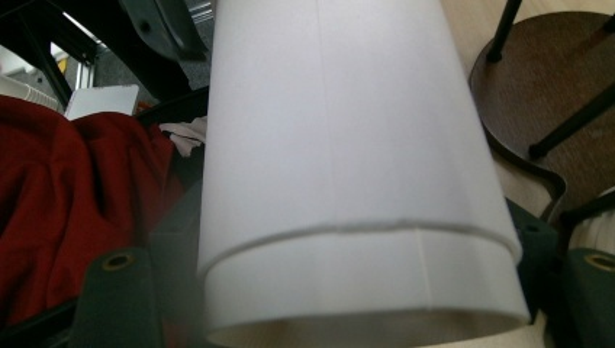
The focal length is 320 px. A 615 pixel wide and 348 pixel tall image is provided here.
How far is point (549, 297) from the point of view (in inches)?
2.72

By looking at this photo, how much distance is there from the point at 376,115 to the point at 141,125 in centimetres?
33.9

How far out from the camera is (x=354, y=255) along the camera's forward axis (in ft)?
0.169

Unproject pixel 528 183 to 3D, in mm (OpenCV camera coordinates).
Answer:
(123, 5, 172)

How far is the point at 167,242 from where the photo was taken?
70 mm

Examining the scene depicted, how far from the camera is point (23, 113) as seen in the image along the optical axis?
31.0cm

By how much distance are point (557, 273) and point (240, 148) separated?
7.4 centimetres

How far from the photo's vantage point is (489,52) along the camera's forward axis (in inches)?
7.34

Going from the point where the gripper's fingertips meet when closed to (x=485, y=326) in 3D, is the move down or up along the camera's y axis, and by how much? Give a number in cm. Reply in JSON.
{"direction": "down", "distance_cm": 2.5}

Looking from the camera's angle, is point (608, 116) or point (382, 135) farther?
point (608, 116)

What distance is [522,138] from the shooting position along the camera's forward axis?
0.171m

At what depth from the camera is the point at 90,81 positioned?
1.331 m

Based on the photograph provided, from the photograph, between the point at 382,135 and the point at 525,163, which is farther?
the point at 525,163

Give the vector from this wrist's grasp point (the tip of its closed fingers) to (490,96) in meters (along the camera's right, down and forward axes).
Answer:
(0.099, -0.054, 0.071)

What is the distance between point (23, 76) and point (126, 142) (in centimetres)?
160.6

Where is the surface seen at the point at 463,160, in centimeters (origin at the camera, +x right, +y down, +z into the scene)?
(3.2, -0.3, 6.5)

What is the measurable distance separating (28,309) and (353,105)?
0.890ft

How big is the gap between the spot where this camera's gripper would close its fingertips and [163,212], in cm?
19.6

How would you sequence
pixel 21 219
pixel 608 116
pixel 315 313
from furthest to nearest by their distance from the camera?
pixel 21 219, pixel 608 116, pixel 315 313

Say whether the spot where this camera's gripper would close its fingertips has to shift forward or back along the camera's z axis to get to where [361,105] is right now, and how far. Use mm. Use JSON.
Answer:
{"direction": "back", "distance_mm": 49}

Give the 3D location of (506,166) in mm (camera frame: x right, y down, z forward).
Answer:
(115, -5, 178)

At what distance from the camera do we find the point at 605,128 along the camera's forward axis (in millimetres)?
163

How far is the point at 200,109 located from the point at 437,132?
40.0 cm

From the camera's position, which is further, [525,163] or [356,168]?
[525,163]

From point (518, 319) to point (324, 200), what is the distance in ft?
0.151

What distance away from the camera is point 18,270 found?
0.715 feet

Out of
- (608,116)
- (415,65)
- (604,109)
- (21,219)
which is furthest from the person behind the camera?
(21,219)
